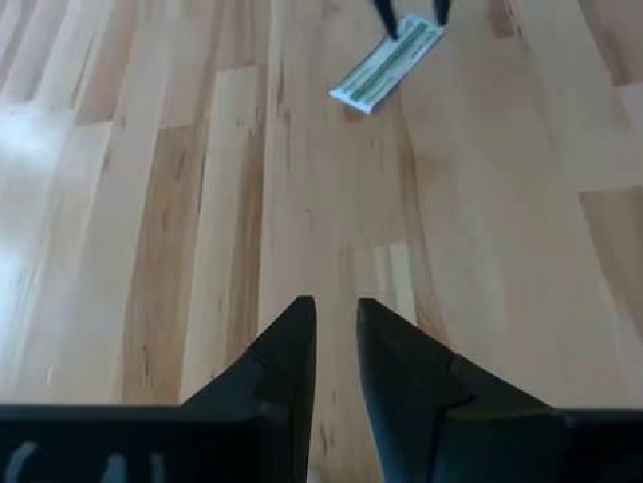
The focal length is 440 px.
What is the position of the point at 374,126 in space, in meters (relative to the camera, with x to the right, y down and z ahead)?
(0.035, -0.076, 0.292)

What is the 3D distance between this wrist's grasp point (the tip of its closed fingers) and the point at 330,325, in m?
0.131

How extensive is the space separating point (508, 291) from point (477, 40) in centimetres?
18.5

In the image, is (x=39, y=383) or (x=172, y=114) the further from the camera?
(x=172, y=114)

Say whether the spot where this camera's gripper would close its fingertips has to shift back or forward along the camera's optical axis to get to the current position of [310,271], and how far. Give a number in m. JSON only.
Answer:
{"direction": "forward", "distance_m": 0.145}

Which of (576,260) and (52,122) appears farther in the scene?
(52,122)

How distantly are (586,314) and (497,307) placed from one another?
1.59 inches

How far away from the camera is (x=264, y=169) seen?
0.965 ft

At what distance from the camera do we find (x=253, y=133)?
1.018 feet

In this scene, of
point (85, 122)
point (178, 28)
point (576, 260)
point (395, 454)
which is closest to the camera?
point (395, 454)

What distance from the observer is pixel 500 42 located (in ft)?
0.994

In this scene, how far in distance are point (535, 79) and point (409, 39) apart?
93mm

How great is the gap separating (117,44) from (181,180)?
0.613 feet

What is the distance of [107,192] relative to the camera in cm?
31.4

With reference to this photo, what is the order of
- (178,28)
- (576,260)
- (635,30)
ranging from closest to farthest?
(576,260)
(635,30)
(178,28)

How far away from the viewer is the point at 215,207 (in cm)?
28.8

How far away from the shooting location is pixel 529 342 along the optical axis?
0.215 metres

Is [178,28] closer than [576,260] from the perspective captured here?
No

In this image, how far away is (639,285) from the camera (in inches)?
8.56

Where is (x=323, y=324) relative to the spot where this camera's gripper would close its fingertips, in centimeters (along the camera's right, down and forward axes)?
(-0.4, 2.5, 12.9)

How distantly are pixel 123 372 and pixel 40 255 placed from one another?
119 millimetres

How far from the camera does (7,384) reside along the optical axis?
26.0 cm

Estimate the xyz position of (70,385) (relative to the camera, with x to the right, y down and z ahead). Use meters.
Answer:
(-0.151, 0.087, 0.251)

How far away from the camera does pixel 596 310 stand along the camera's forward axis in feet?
0.708

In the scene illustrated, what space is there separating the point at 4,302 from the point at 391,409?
31.4 centimetres

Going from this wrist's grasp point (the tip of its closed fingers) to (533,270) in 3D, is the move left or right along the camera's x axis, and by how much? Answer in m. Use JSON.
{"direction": "right", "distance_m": 0.106}

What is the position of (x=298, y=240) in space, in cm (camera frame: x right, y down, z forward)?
(-1.5, 0.0, 26.5)
